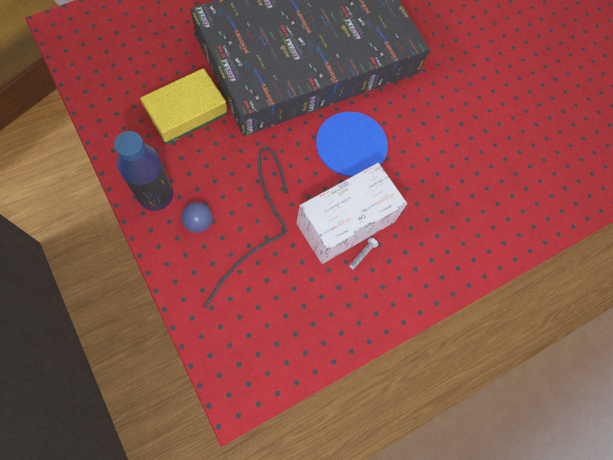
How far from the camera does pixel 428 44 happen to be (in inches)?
31.50

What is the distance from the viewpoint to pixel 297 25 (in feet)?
2.372

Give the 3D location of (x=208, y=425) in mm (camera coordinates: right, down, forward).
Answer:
(-248, 494, 1279)

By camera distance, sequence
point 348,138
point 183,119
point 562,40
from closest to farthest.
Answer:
point 183,119, point 348,138, point 562,40

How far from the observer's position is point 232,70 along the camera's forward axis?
691 mm

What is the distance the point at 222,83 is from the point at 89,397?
85.1 cm

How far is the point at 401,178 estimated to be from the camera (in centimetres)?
72.0

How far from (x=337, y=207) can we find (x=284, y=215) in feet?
0.312

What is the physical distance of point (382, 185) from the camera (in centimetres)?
63.6

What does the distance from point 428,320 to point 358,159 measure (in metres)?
0.241

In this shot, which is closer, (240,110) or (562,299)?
(240,110)

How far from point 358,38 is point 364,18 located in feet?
0.121

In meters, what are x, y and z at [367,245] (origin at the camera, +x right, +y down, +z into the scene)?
(0.081, 0.021, 0.675)

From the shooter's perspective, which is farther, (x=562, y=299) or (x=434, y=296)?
(x=562, y=299)

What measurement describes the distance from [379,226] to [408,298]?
0.332ft

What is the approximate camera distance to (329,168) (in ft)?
2.351

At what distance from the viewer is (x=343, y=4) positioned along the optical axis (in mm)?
741

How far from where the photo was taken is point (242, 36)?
2.329ft

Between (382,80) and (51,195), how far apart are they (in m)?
1.096

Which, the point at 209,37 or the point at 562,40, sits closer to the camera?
the point at 209,37

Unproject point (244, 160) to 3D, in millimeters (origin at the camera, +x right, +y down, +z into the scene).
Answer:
(-87, -97, 710)

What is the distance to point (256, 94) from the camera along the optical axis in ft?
2.234

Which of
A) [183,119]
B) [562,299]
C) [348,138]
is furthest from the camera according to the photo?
[562,299]
